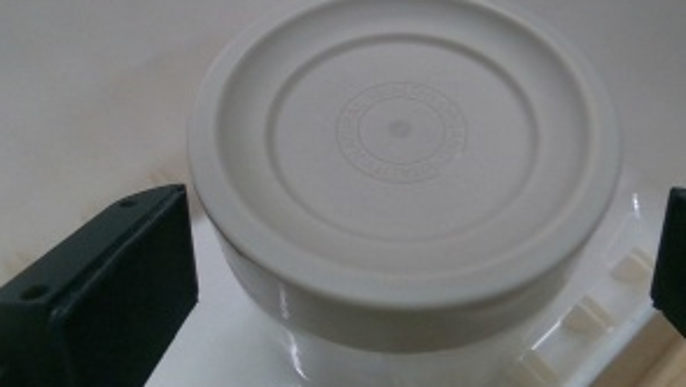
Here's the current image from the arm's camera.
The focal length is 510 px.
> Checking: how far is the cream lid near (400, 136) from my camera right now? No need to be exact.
4 inches or so.
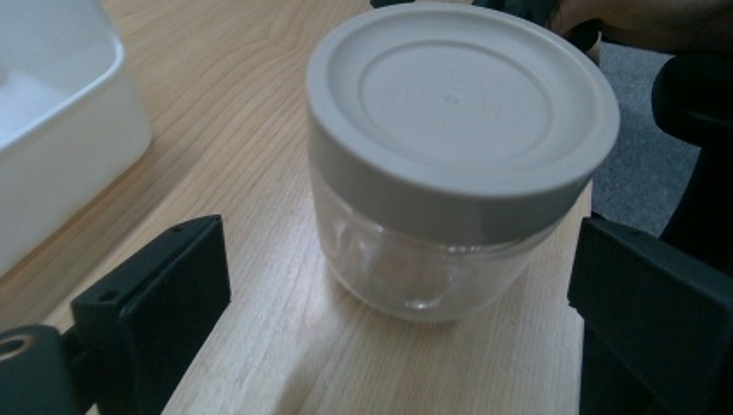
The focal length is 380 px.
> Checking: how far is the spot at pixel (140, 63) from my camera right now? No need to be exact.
9 inches or so.
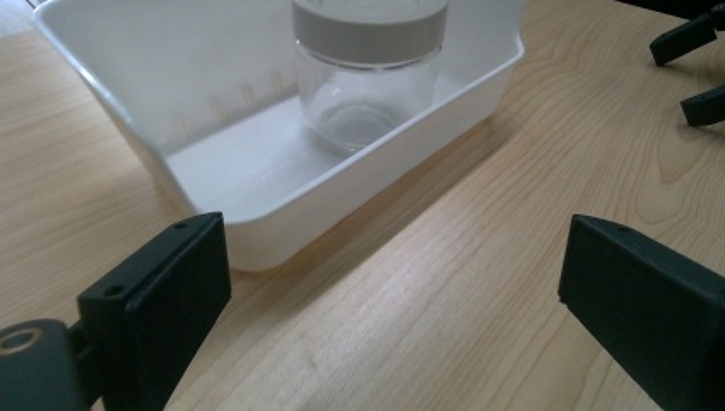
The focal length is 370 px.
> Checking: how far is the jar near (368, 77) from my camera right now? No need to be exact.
7 inches or so.
